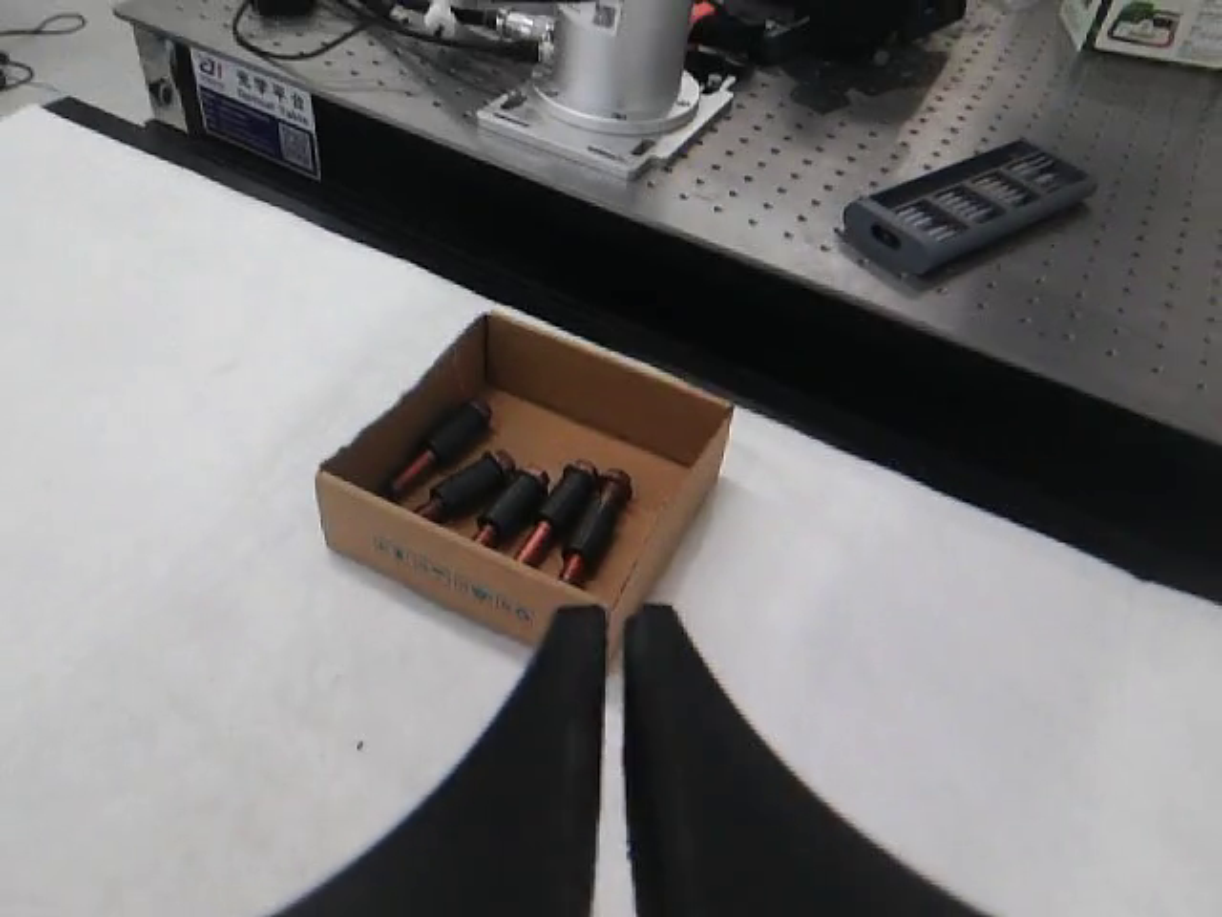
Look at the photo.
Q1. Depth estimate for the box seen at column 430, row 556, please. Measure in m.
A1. Approximately 0.411 metres.

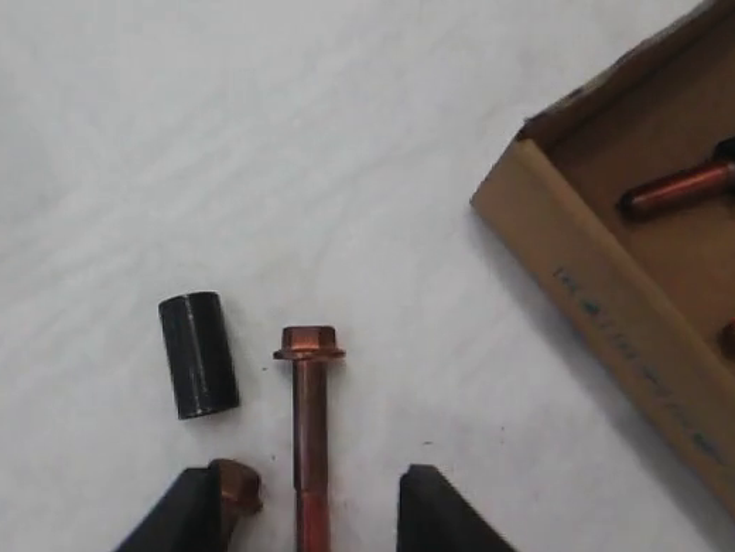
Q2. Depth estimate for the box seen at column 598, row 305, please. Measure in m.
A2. Approximately 0.171 metres.

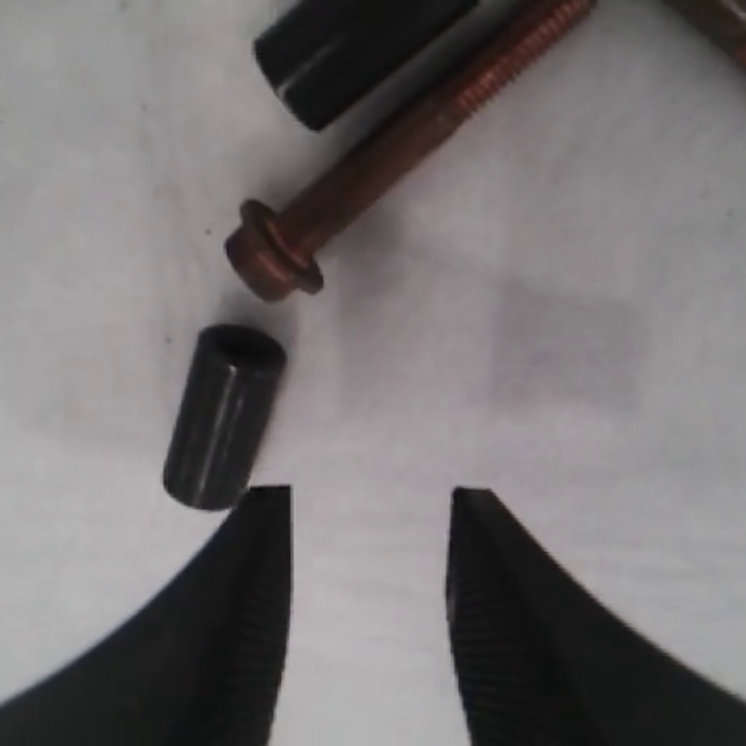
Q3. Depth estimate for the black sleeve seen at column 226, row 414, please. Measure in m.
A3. Approximately 0.151 metres.

